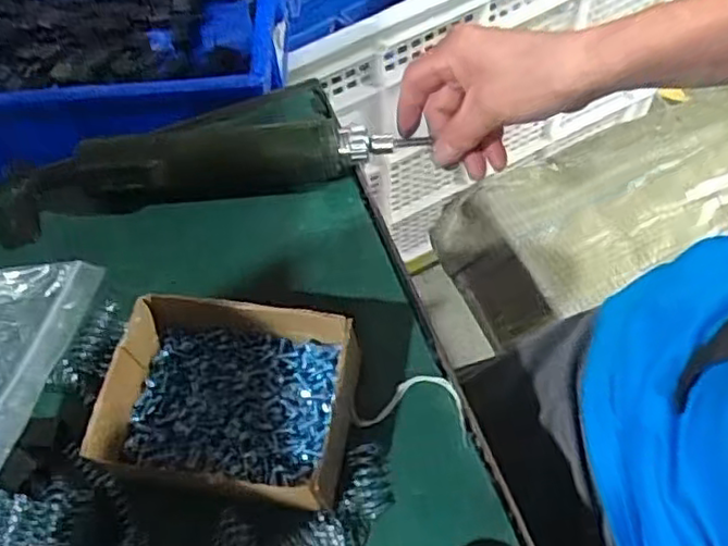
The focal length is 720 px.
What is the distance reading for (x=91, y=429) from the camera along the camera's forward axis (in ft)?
1.185

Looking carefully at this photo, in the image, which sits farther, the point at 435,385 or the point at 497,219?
the point at 497,219

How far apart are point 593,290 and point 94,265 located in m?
0.404

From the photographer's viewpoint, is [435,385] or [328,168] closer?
[435,385]

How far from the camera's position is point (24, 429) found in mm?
390

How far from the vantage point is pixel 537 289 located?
2.061ft

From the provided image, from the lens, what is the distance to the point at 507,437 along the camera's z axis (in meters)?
0.465

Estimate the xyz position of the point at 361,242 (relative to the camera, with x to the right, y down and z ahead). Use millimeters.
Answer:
(-2, -21, 480)

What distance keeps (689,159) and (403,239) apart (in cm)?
54.3

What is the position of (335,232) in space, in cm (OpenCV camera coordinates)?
(-1.9, -2.7, 48.2)

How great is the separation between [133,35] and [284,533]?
522 millimetres

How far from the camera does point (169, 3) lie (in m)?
0.709

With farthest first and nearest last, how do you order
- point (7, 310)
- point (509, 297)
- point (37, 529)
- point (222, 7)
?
point (222, 7) > point (509, 297) > point (7, 310) > point (37, 529)

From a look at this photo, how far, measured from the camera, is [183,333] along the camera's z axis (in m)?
0.426

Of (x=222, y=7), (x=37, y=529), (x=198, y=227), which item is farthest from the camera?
(x=222, y=7)

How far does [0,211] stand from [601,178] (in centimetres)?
49.8

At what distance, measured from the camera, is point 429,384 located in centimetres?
42.5

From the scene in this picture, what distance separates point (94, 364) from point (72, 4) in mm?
438

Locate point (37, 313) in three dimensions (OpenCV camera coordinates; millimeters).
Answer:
(-200, 25, 430)

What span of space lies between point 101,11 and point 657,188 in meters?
0.545

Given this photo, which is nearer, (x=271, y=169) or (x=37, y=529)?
(x=37, y=529)

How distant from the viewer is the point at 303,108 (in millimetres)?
545

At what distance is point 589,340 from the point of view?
1.644ft
